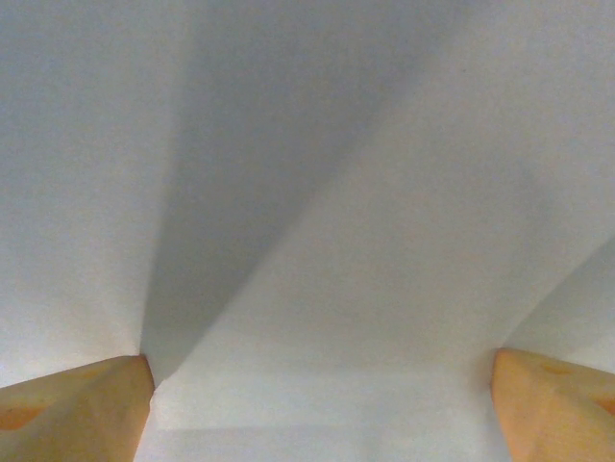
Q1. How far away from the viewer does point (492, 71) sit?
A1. Close to 6.8 cm.

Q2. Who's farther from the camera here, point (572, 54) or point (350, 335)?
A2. Point (350, 335), by depth.

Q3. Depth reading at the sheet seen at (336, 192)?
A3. About 7.6 cm from the camera.

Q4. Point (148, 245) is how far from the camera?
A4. The depth is 8.0 cm.

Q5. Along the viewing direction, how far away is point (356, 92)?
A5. 6.9 cm.

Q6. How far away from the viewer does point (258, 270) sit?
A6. Maybe 8.2 cm.

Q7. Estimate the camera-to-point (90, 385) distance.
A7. Close to 7.4 cm.

